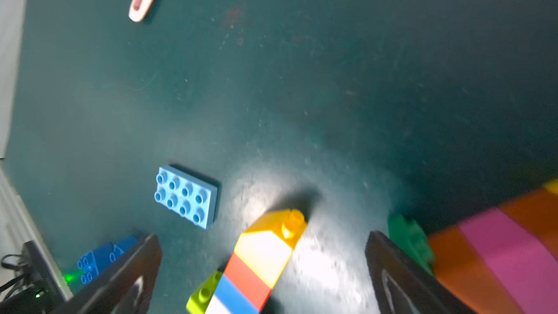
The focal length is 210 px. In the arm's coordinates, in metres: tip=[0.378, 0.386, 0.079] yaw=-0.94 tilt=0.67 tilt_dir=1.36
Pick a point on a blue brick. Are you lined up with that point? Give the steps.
Blue brick: at (184, 194)
Spot straight below the gripper: (297, 208)
Error right in the picture: about -0.101 m
Error up in the picture: about -0.004 m
Picture right, in the arm's axes = (cos(yaw), sin(yaw)) = (cos(-0.94), sin(-0.94)) = (0.590, -0.808)
Picture up, in the arm's axes = (-sin(yaw), cos(yaw)) = (0.808, 0.590)
Move = error right * picture right + error up * picture up = -0.101 * (0.590, -0.808) + (-0.004) * (0.808, 0.590) = (-0.063, 0.079) m
Target = tip + move = (0.378, 0.386) + (-0.063, 0.079) = (0.315, 0.465) m
Distance to move = sqrt((-0.063)^2 + 0.079^2) = 0.101 m
Lined up (within 0.02 m)? 0.101 >= 0.02, so no
